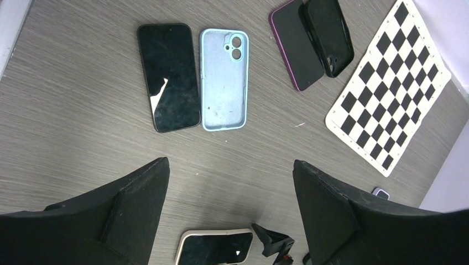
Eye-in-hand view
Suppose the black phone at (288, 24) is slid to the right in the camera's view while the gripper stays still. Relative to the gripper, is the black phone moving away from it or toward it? away from it
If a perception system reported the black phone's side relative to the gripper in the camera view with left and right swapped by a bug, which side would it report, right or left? left
